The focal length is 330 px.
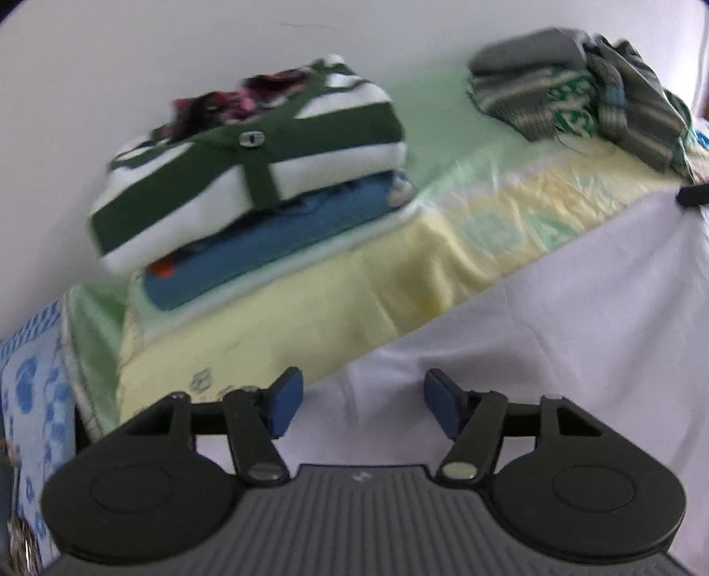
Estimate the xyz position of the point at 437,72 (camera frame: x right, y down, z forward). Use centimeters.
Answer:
(10.1, -30.9, 37.3)

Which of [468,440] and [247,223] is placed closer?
[468,440]

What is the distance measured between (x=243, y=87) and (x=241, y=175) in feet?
0.42

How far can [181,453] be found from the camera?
62 mm

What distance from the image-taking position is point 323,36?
0.29m

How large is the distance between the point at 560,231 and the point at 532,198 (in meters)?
0.04

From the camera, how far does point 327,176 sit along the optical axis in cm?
19.4

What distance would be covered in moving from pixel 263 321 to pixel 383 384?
0.10 m

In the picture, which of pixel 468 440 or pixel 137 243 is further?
pixel 137 243

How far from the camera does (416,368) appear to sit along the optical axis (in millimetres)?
156

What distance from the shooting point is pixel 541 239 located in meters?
0.22

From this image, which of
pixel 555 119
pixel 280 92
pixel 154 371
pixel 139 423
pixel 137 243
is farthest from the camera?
pixel 555 119

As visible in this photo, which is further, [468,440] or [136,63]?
[136,63]

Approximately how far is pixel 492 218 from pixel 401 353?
0.14 m

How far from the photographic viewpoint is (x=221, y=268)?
0.741 feet

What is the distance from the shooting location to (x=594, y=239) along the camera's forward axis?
0.625ft

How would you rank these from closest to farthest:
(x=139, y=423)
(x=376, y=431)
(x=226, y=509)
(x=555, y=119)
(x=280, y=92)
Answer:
1. (x=226, y=509)
2. (x=139, y=423)
3. (x=376, y=431)
4. (x=280, y=92)
5. (x=555, y=119)

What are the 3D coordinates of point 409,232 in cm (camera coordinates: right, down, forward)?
(3.2, -4.5, 23.4)

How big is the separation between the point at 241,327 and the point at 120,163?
0.15m

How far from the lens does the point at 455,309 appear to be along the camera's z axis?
0.17 m

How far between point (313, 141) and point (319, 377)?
5.49 inches

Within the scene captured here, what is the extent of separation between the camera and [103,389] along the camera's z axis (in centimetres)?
28.5

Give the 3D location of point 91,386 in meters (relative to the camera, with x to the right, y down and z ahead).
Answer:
(-0.316, 0.105, 0.272)
